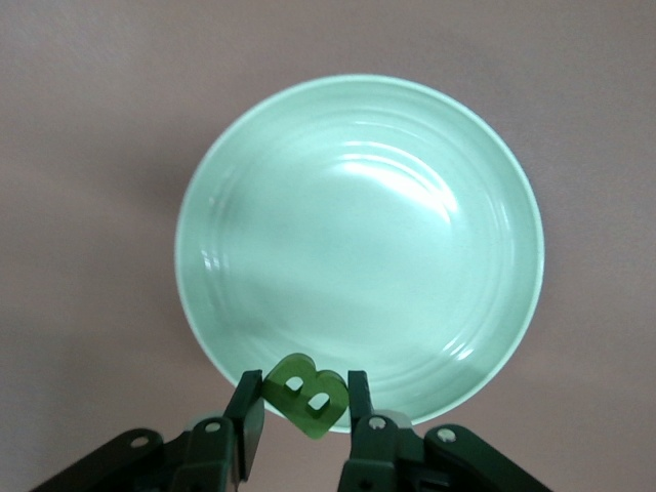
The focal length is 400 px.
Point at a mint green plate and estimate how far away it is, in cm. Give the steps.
Location: (358, 246)
Edges: (182, 202), (541, 280)
Size in pixels = sqrt((541 - 182)^2 + (280 - 202)^2) = 367 px
Actual size ≈ 19.5 cm
Depth = focal length * actual size / size in pixels = 400 * 19.5 / 367 = 21.3 cm
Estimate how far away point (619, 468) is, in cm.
25.2
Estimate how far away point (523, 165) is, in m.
0.221
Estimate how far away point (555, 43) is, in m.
0.209
